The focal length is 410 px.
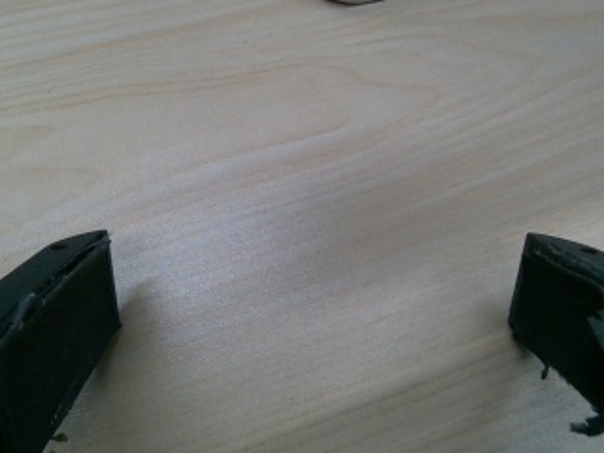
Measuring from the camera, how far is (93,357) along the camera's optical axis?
0.275 ft

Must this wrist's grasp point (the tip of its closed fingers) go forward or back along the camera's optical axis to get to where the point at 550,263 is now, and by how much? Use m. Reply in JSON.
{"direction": "back", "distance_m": 0.026}

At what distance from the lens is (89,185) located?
0.136m

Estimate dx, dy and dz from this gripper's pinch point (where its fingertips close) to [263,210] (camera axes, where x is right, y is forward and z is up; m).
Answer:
(-0.015, 0.024, 0.013)

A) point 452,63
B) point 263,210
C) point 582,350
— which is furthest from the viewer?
point 452,63

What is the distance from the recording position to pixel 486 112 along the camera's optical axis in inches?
6.38

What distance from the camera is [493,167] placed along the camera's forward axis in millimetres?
152

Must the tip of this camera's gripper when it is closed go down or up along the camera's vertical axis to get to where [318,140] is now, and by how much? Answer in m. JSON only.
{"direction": "up", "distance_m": 0.039}

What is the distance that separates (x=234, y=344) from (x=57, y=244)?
57 mm

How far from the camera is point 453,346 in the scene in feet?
0.413

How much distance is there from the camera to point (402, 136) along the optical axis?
0.506 feet

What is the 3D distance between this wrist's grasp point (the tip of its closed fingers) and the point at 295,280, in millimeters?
19

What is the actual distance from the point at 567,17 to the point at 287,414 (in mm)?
200

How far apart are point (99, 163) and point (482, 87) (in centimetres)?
14.9

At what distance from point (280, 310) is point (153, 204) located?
55 mm

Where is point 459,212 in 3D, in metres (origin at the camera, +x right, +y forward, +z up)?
(0.054, 0.144, 0.005)

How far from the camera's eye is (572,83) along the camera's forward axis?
0.561 feet

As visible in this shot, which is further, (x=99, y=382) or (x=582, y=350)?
(x=99, y=382)

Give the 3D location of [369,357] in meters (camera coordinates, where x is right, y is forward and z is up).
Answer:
(0.020, 0.122, -0.039)

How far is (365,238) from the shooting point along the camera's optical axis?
5.39 inches

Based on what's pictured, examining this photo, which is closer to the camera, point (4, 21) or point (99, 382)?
point (99, 382)

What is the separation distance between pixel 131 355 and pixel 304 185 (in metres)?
0.077

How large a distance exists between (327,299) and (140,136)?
0.289ft

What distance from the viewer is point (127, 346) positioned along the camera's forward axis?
11.7cm

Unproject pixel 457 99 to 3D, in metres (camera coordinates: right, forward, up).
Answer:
(0.060, 0.163, 0.050)

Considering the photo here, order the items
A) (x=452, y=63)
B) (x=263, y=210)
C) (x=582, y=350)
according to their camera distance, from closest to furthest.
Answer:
(x=582, y=350) < (x=263, y=210) < (x=452, y=63)
